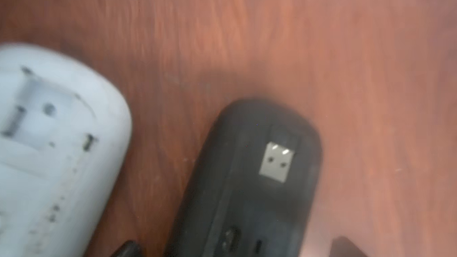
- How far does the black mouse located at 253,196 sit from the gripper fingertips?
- ~23mm
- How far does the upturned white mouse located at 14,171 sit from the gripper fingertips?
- ~83mm
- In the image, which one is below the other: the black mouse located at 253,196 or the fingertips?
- the fingertips
